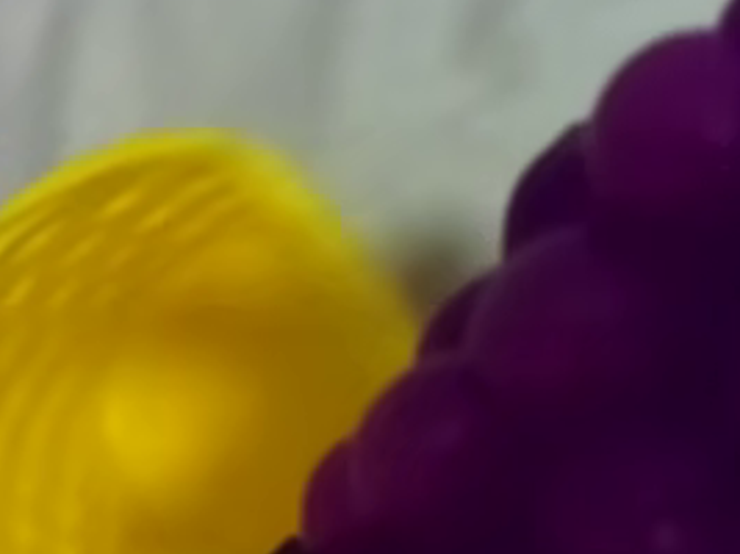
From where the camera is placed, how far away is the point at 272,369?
40.5cm

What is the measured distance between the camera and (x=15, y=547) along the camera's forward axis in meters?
0.351

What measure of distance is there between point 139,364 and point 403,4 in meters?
0.171

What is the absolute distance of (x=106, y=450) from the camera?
1.339 feet

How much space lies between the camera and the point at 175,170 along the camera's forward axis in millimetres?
311

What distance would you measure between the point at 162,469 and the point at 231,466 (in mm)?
30

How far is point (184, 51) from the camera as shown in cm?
43.2

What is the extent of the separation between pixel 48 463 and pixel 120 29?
0.183 m

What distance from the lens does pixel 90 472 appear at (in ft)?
1.298

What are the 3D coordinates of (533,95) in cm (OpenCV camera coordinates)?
(5.8, -6.5, 37.9)

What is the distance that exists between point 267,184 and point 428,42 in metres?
0.127

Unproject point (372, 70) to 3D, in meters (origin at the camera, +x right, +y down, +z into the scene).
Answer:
(0.000, -0.078, 0.403)

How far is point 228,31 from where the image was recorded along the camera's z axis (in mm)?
425

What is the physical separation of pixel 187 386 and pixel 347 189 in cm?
9.9

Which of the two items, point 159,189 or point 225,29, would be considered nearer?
point 159,189

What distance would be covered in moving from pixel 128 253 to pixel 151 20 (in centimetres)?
12.2

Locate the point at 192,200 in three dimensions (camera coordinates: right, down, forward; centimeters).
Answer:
(-5.7, -2.4, 34.3)

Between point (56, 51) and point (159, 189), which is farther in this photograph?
point (56, 51)

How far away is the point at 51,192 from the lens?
1.016ft

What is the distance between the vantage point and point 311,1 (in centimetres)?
41.1
